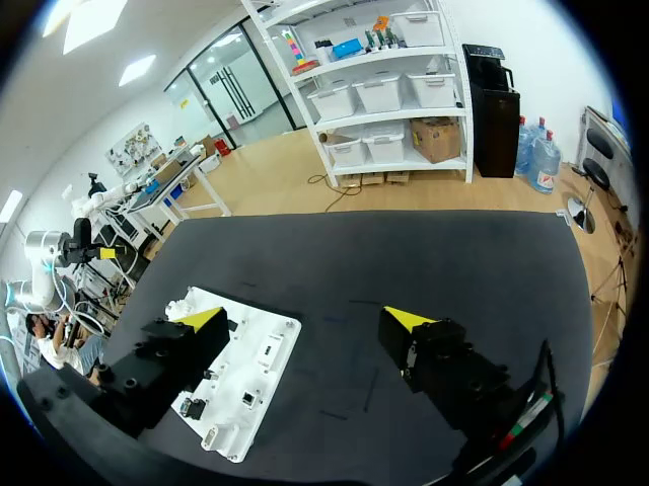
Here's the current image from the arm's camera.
Input: Pixel (135, 199) is how far from pixel (220, 170)? Measure in cm.
Output: 156 cm
Input: Is pixel (369, 228) set back farther from the camera than pixel (135, 199)?
Output: no
Input: how far between pixel (157, 203) and pixel (360, 75)
Measure in cm.
Output: 195 cm
Input: If you measured from the camera, how much farther would pixel (220, 170) be than pixel (360, 75)? Measure in cm.
Output: 190 cm
Input: What's the camera depth reading for pixel (444, 192)? Measure in cm.
Output: 124 cm
Input: Give me the range from the camera to pixel (362, 72). Measure in cm.
Output: 130 cm
Input: Along the viewing direction, how far away is pixel (157, 203)? Measure in cm.
Output: 141 cm
